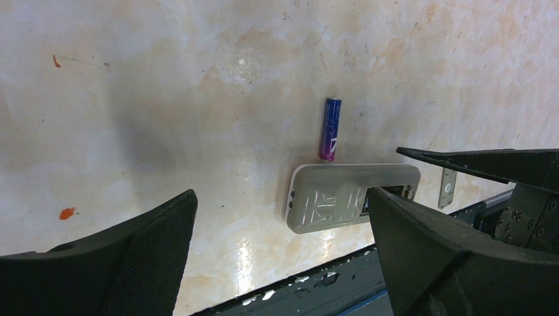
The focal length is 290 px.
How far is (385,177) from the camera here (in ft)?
0.751

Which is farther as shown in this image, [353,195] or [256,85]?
[353,195]

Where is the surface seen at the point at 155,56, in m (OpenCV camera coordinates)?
(-0.062, -0.049, 0.136)

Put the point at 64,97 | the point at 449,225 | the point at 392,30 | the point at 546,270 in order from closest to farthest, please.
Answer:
the point at 546,270 → the point at 449,225 → the point at 64,97 → the point at 392,30

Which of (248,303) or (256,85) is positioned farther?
(248,303)

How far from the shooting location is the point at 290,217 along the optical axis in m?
0.199

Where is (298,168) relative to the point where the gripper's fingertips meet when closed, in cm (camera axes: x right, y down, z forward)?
(1.0, -1.2, 5.1)

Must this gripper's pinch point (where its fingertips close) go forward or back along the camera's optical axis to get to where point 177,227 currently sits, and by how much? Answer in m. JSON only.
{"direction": "back", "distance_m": 0.031}

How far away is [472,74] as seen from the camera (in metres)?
0.278

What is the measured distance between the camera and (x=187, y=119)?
153 millimetres

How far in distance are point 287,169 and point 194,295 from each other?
105 mm

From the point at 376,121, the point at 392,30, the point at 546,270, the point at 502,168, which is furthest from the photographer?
the point at 376,121

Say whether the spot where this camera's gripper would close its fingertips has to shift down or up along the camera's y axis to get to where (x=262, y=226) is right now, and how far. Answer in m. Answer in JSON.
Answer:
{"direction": "down", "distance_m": 0.029}

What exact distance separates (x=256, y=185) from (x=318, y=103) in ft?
0.229

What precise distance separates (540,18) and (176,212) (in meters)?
0.421

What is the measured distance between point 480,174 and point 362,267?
156mm

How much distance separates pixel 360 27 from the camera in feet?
0.633

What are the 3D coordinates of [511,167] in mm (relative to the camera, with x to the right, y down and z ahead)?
(120, 5, 149)

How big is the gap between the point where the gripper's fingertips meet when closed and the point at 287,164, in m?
0.049

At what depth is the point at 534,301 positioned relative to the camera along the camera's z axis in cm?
5.6

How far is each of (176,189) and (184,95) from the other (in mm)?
53

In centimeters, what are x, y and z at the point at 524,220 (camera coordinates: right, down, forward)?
(14.3, 3.8, 16.8)

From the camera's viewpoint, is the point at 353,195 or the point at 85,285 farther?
the point at 353,195

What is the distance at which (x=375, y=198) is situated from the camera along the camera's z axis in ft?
0.449

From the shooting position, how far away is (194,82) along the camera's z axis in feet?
0.490

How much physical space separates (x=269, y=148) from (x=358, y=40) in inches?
3.83

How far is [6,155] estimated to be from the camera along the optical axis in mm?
119
